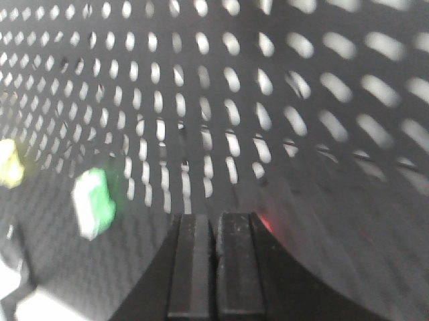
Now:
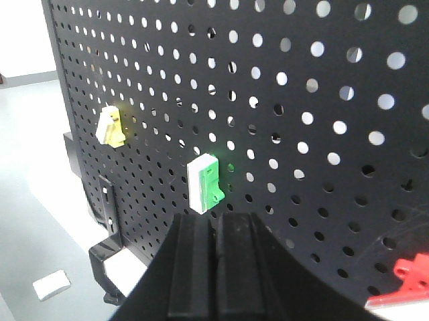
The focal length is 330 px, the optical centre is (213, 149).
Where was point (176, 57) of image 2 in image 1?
[56, 86]
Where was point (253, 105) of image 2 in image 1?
[124, 120]
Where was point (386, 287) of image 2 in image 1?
hidden
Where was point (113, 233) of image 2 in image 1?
[26, 273]
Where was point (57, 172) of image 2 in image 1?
out of view
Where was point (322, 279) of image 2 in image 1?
hidden
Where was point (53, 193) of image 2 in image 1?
out of view
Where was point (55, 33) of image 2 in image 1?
out of view
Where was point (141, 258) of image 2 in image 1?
[56, 294]
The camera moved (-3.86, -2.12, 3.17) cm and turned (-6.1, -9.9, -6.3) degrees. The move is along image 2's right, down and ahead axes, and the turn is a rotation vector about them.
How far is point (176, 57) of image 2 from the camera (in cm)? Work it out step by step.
Same point in image 1: (56, 86)
Lens distortion: small
Without the rotation = (56, 86) rotated by (6.1, 9.9, 6.3) degrees = (127, 40)
Parallax in x = 127 − 176 = -49 px
Pixels from centre = 127 − 213 = -86 px
Depth = (focal length × move right − pixels from centre × move ahead) / parallax = (330 × (-3.86) − (-86) × 3.17) / (-49) = (-1273.8 − (-272.62)) / (-49) = -1001.18 / (-49) = 20.4 cm
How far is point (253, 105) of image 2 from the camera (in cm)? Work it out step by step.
Same point in image 1: (124, 120)
Lens distortion: small
Without the rotation = (124, 120) rotated by (6.1, 9.9, 6.3) degrees = (188, 79)
Parallax in x = 188 − 253 = -65 px
Pixels from centre = 188 − 213 = -25 px
Depth = (focal length × move right − pixels from centre × move ahead) / parallax = (330 × (-3.86) − (-25) × 3.17) / (-65) = (-1273.8 − (-79.25)) / (-65) = -1194.55 / (-65) = 18.4 cm
